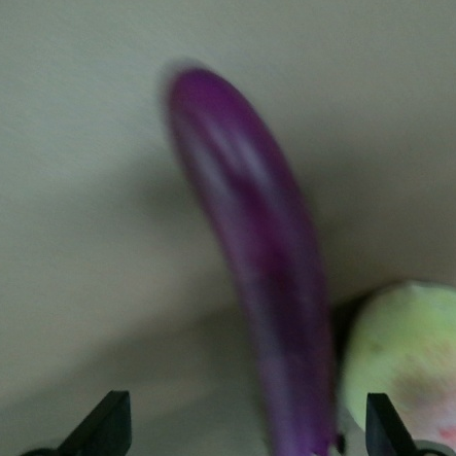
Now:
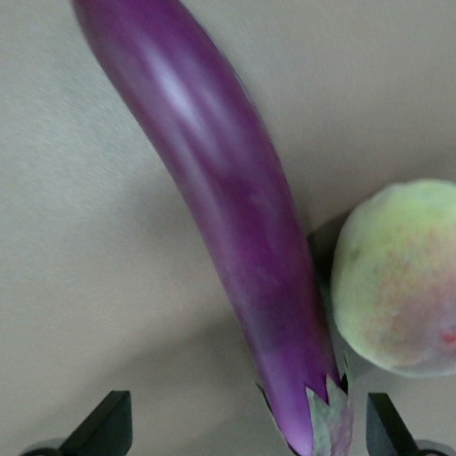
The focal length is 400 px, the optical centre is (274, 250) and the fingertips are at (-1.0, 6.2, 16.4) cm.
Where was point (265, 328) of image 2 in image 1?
[286, 401]
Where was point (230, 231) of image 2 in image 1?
[271, 319]
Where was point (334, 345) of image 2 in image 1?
[338, 413]
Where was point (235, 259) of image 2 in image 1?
[271, 344]
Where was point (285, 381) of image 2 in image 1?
[293, 444]
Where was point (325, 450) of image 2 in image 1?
out of view
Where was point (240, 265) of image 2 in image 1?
[276, 349]
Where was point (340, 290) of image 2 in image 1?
[353, 371]
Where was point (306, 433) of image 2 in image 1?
out of view
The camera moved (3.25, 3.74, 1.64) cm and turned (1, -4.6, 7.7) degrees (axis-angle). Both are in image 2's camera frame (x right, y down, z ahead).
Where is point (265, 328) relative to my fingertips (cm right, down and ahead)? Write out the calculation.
In image 1: (286, 401)
Lens distortion: small
Without the rotation = (286, 401) rotated by (-1, 4.6, -7.7) degrees = (339, 405)
Parallax in y = 405 − 328 = 77 px
Pixels from centre = 405 − 250 = 155 px
Depth = (focal length × move down − pixels from centre × move ahead) ÷ parallax = (400 × 3.74 − 155 × 1.64) ÷ 77 = (1496 − 254.2) ÷ 77 = 1241.8 ÷ 77 = 16.1 cm
Right of the camera = (x − centre x) × depth ÷ focal length = (265 − 274) × 16.1 ÷ 400 = -0.4 cm
Down from the camera = (y − centre y) × depth ÷ focal length = (328 − 250) × 16.1 ÷ 400 = 3.1 cm
From the fingertips = (right, down, depth) − fingertips = (-0.4, 3.1, 16.1) − (-1.0, 6.2, 16.4) = (0.6, -3.1, -0.3) cm
Would the fingertips close on that exact spot? no
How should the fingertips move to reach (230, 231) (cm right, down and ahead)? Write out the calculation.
In image 1: (271, 319)
Lens distortion: small
Without the rotation = (271, 319) rotated by (-1, 4.6, -7.7) degrees = (313, 324)
Parallax in y = 324 − 231 = 93 px
Pixels from centre = 324 − 250 = 74 px
Depth = (focal length × move down − pixels from centre × move ahead) ÷ parallax = (400 × 3.74 − 74 × 1.64) ÷ 93 = (1496 − 121.36) ÷ 93 = 1374.64 ÷ 93 = 14.8 cm
Right of the camera = (x − centre x) × depth ÷ focal length = (230 − 274) × 14.8 ÷ 400 = -1.6 cm
Down from the camera = (y − centre y) × depth ÷ focal length = (231 − 250) × 14.8 ÷ 400 = -0.7 cm
From the fingertips = (right, down, depth) − fingertips = (-1.6, -0.7, 14.8) − (-1.0, 6.2, 16.4) = (-0.6, -6.9, -1.6) cm
Would the fingertips close on that exact spot? no
